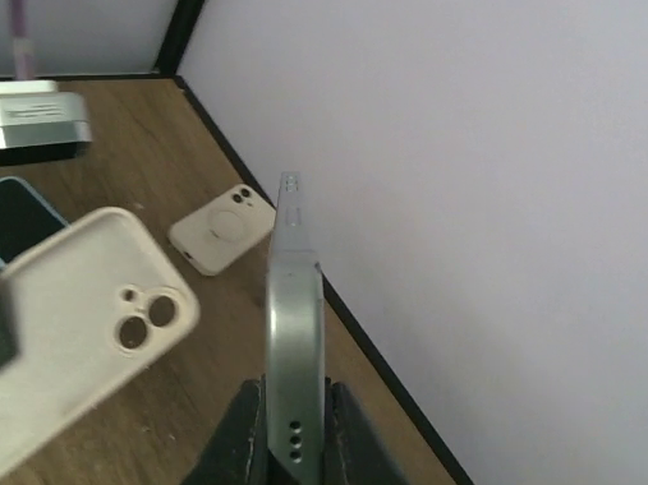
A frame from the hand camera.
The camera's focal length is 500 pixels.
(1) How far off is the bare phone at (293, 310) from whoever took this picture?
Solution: Approximately 3.0 inches
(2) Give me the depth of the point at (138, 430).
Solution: Approximately 16.9 inches
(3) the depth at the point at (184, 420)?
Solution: Approximately 18.0 inches
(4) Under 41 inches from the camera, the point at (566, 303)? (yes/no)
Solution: Yes
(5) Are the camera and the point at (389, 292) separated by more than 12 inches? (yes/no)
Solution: Yes
